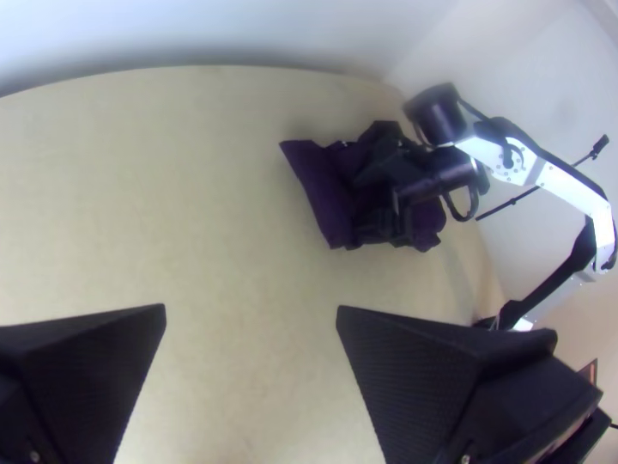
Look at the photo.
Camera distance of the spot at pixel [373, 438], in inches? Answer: 14
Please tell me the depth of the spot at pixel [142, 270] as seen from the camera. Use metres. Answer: 0.27
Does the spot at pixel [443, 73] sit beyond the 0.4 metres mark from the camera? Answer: Yes
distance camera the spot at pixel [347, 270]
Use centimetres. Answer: 42
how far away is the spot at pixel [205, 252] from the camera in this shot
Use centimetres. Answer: 32
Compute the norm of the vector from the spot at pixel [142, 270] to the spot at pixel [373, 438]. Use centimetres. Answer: 38
